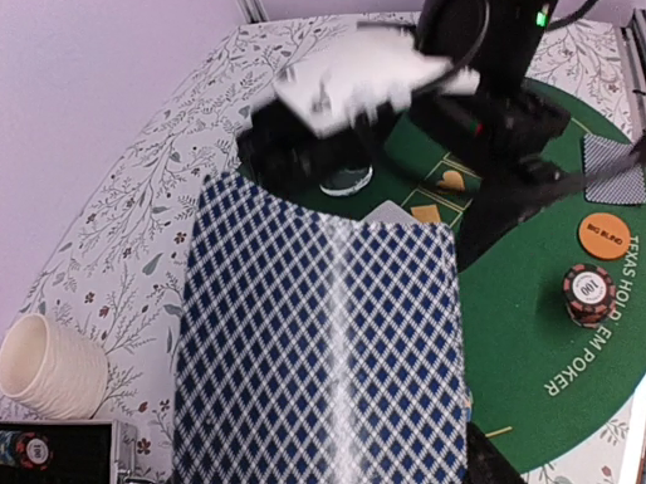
In this image, which is closer: the spot at pixel <114, 53> or the spot at pixel <539, 287>? the spot at pixel <539, 287>
what is distance of the spot at pixel <239, 387> to the camera
[metres] 0.071 m
How much distance separates the camera from the spot at pixel <49, 170> in metres? 0.523 m
dist the spot at pixel <114, 53> to the spot at pixel <578, 448> in metres? 0.748 m
Determine whether the spot at pixel <513, 35> or the spot at pixel <578, 448> is closer to the camera. the spot at pixel <513, 35>
What's the depth to the spot at pixel <485, 125> in metres? 0.158 m
Between the spot at pixel <239, 387> and the spot at pixel <513, 35>, what's the distance in metres? 0.164 m
